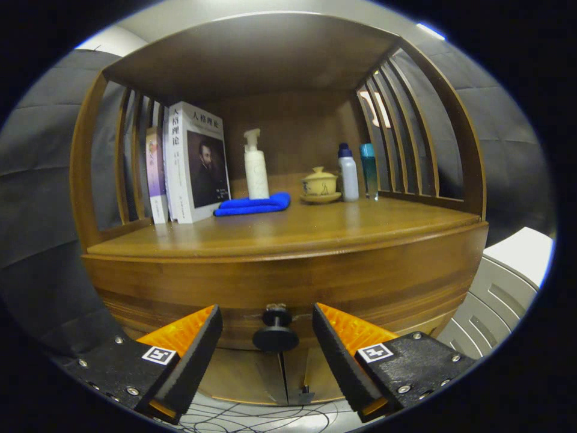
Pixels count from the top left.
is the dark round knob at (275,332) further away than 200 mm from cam No.
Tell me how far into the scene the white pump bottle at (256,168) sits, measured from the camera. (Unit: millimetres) About 397 mm.
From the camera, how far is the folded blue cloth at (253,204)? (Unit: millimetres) About 352 mm.
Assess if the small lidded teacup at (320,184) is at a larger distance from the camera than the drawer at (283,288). Yes.
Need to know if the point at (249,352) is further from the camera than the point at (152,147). No.
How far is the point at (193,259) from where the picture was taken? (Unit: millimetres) About 155 mm.
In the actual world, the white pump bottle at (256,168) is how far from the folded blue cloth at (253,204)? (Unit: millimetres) About 101 mm.
